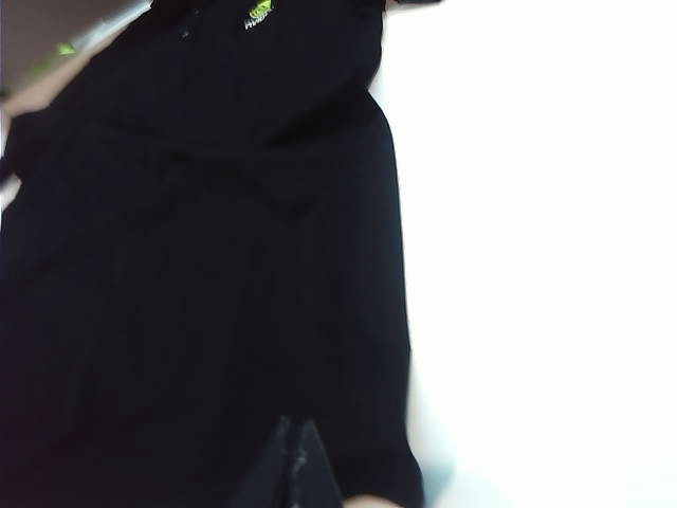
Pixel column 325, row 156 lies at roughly 32.4 cm from the camera.
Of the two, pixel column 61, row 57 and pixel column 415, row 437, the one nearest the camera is pixel column 415, row 437.
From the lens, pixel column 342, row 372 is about 24.3 cm away.
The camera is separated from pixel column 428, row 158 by 28.5 cm.
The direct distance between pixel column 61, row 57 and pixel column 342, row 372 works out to 79.4 cm.
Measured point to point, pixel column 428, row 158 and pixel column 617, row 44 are 11.5 cm apart.
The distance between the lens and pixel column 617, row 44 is 26.1 cm.
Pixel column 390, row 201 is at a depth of 28.4 cm.
